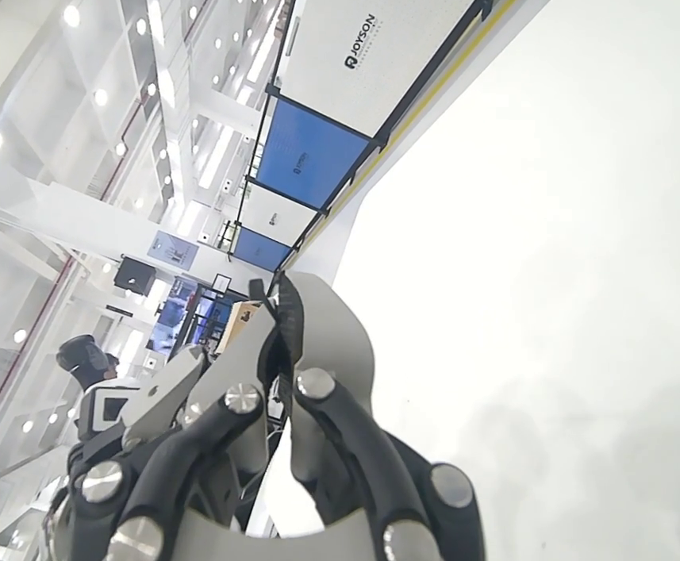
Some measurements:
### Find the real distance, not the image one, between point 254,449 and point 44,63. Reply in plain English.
They're about 510cm apart.

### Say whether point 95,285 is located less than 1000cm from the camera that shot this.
yes

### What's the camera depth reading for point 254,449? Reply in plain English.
Estimated at 8cm.

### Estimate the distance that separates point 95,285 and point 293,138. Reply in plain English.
About 389cm.

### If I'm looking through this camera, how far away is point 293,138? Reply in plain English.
It's roughly 333cm from the lens.

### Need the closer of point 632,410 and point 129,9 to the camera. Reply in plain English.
Point 632,410 is nearer the lens.

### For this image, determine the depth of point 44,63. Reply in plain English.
It's about 342cm away.

